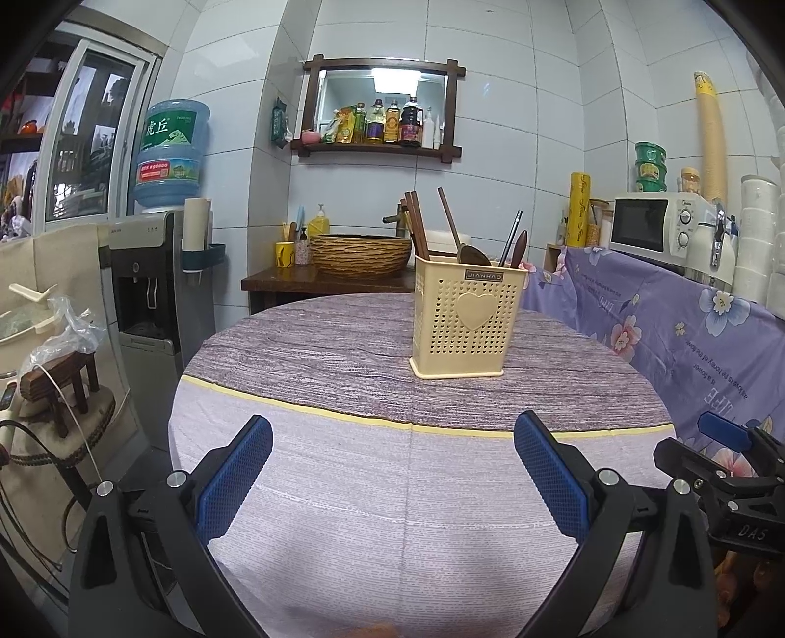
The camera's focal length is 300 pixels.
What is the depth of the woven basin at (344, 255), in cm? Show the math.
Physical span: about 14.2 cm
Edge pixels: (359, 278), (360, 235)
Span in the image = sqrt((360 - 359)^2 + (278 - 235)^2) = 43 px
Depth = focal length * physical span / span in the image = 300 * 14.2 / 43 = 99.1 cm
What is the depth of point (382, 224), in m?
1.319
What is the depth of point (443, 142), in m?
1.161
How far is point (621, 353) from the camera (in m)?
0.700
